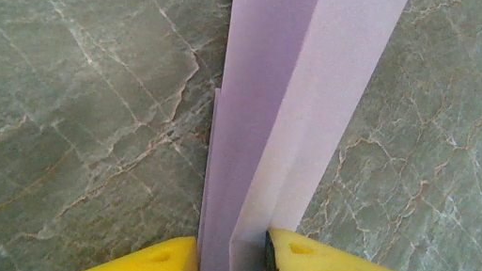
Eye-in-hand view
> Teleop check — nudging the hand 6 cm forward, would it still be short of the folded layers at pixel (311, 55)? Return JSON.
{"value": false}
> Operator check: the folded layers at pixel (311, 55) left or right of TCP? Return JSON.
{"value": "right"}
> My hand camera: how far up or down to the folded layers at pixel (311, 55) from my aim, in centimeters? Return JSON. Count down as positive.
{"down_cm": -3.9}
